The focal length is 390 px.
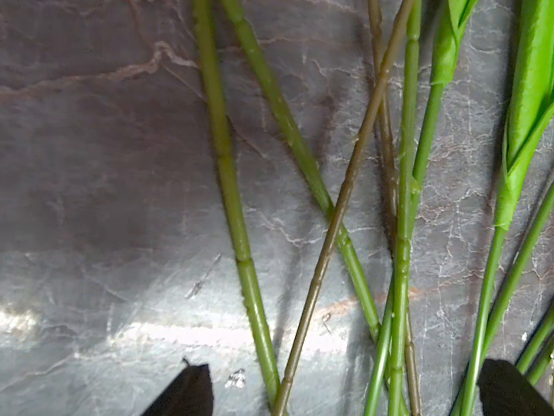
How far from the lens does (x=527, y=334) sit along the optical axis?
0.201 meters

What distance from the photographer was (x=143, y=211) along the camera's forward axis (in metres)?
0.133

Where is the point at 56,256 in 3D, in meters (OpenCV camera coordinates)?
(-0.062, 0.012, 0.130)

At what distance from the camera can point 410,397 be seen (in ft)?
0.601

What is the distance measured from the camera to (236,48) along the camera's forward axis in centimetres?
12.8

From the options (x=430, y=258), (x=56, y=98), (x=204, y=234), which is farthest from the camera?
(x=430, y=258)

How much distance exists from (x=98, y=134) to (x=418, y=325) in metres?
0.146

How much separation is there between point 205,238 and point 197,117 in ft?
0.125

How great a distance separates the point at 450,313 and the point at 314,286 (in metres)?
0.081

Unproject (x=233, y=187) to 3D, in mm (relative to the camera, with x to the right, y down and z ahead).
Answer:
(-13, -7, 136)

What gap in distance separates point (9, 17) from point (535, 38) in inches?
7.03

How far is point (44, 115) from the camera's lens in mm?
120

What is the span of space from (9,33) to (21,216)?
47mm

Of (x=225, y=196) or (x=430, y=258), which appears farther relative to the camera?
(x=430, y=258)

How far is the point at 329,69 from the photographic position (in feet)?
0.453

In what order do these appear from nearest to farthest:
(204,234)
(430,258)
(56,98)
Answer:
(56,98) < (204,234) < (430,258)

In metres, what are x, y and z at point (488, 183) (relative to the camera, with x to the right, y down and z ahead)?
(0.100, -0.011, 0.171)

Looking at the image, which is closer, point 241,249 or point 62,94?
point 62,94

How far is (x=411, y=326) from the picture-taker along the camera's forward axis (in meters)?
0.176

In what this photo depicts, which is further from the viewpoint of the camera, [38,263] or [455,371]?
[455,371]

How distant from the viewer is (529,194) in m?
0.180

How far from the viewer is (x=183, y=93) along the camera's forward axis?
0.128 meters

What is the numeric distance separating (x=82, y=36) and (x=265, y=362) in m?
0.116
